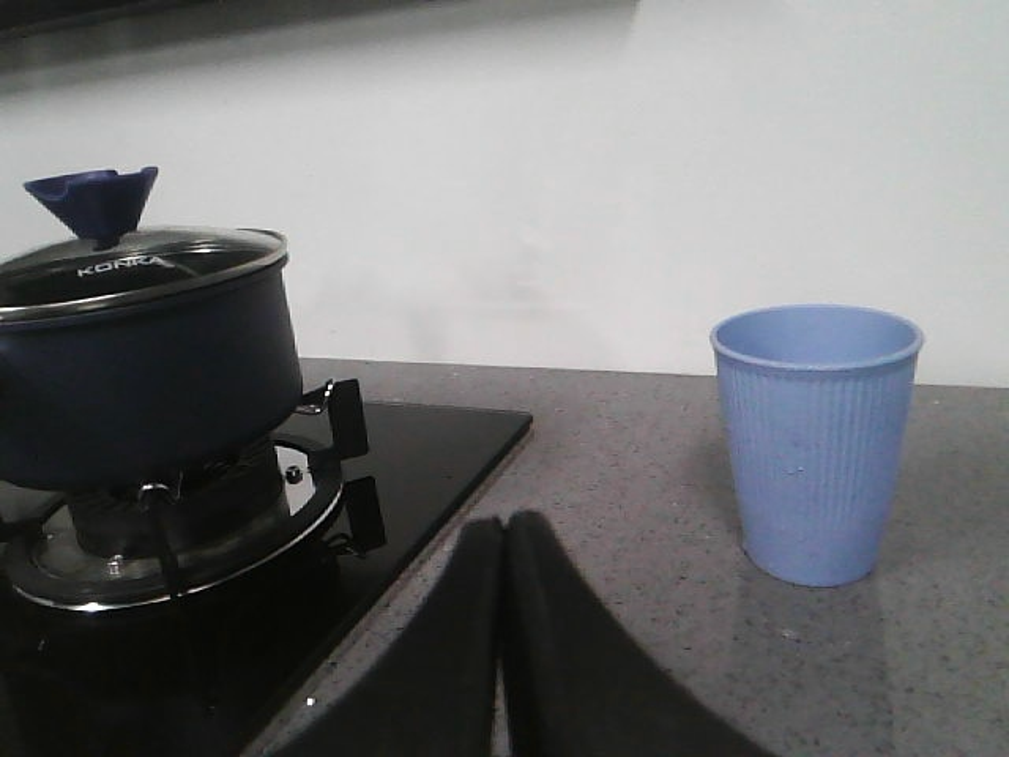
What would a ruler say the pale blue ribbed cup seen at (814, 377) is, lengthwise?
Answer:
About 124 mm.
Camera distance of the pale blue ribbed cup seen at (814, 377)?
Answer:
About 287 mm.
